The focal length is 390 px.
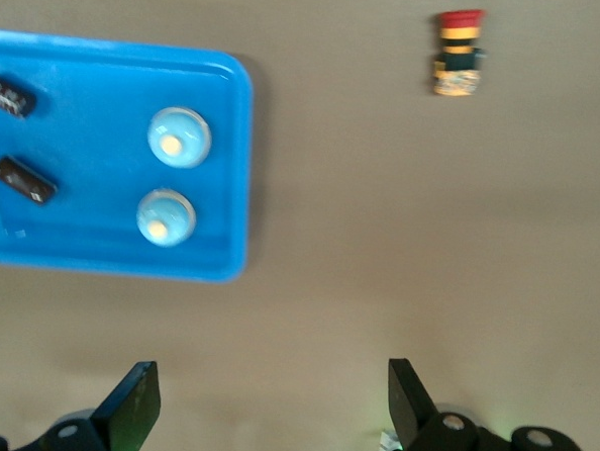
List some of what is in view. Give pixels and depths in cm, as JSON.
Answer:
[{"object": "tray", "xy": [116, 253], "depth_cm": 49.1}]

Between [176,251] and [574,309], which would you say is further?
[574,309]

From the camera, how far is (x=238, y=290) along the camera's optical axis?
52.4 cm

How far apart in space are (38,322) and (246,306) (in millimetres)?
301

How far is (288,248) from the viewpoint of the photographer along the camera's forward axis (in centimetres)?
49.6

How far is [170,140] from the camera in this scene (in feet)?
1.29

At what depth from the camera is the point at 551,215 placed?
0.47m

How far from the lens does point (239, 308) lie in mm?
536

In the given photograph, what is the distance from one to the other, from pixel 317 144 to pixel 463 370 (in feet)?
1.33

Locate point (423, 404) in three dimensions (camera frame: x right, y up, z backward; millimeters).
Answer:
(37, -53, -116)

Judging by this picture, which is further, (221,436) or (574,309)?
(221,436)

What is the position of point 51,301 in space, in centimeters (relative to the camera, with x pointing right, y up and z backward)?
(-34.4, -10.6, -53.5)

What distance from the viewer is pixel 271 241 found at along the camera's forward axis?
49.2cm

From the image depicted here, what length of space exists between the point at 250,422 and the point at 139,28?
57.6 cm

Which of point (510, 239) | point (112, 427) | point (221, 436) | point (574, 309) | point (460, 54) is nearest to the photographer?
point (112, 427)

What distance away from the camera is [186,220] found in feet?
1.48

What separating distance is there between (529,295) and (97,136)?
578 mm

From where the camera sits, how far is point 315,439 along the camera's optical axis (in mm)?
647
